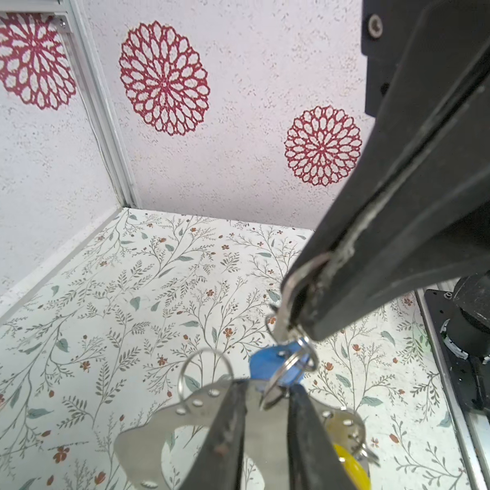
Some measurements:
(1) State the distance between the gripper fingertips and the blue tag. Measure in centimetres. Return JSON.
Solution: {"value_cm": 0.8}
